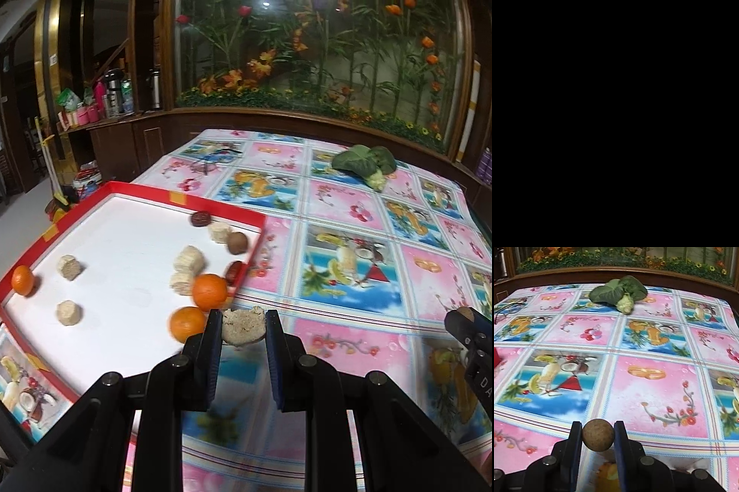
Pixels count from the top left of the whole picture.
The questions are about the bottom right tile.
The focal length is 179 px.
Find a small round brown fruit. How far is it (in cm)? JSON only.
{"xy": [598, 434], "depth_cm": 10.3}
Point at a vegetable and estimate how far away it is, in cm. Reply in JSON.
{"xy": [622, 292], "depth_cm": 37.4}
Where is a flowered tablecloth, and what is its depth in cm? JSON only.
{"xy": [656, 380], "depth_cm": 23.5}
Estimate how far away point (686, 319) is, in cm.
38.1
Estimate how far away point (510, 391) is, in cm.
23.1
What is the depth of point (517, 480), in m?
0.062
